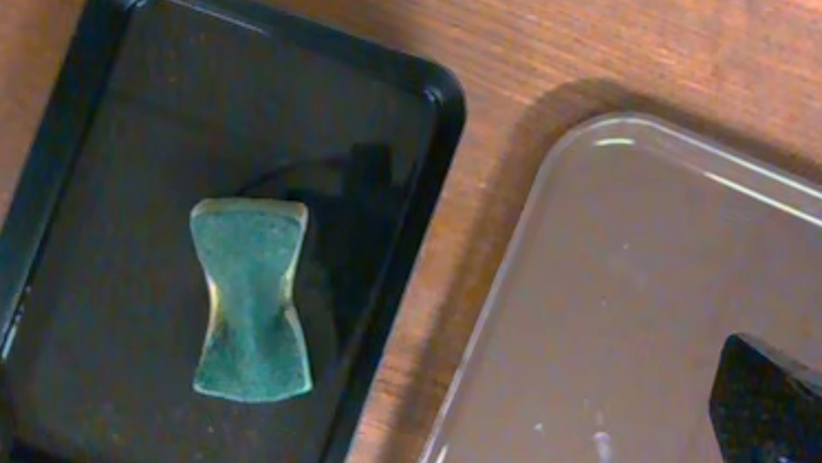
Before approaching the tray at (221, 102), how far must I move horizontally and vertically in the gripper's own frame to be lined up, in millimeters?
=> The alignment correction needed for the tray at (221, 102) in the gripper's frame is 76 millimeters left and 81 millimeters down.
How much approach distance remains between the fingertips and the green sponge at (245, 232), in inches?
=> I'd say 8.3 inches.
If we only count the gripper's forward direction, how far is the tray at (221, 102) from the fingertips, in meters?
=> Around 0.270 meters forward.
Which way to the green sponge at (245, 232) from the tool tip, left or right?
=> Looks like left.
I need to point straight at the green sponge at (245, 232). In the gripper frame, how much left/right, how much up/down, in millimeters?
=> It's 57 millimeters left and 121 millimeters down in the gripper's frame.
